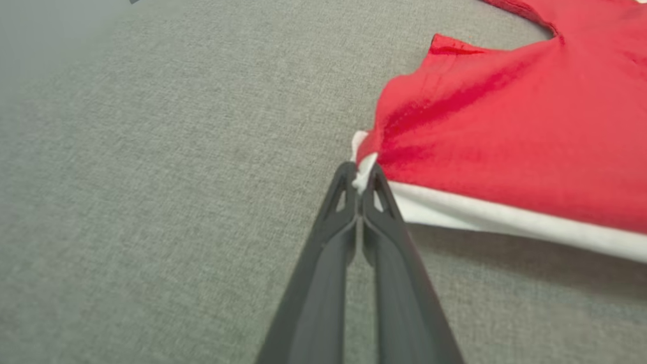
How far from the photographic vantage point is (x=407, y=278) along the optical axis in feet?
0.215

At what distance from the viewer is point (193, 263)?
0.423 feet

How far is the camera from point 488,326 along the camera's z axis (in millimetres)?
112

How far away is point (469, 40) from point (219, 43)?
0.177 m

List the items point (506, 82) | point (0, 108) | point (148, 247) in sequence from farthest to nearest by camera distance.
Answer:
point (0, 108) > point (506, 82) > point (148, 247)

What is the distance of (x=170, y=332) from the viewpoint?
117 mm

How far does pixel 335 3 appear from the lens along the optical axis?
24.4 centimetres

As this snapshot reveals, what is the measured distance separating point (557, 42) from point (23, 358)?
318 millimetres

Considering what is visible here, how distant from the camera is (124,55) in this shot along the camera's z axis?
211 millimetres

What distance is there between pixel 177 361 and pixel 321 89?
142 mm

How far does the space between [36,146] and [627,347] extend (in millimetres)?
278

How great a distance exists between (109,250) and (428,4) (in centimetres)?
27.0

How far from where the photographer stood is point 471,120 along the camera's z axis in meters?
0.147

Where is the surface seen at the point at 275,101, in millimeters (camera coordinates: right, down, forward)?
(-27, -46, 175)

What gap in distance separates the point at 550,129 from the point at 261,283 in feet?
0.488

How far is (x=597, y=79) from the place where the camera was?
0.535 feet

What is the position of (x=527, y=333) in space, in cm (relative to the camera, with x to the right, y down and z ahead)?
(7.3, 5.5, 11.0)

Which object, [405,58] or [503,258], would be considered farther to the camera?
[405,58]

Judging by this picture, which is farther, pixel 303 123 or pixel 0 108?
pixel 0 108

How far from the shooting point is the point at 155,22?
0.784 ft

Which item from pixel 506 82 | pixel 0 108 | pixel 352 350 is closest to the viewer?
pixel 352 350

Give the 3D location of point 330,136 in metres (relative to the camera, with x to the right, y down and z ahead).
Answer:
(0.004, -0.023, 0.159)
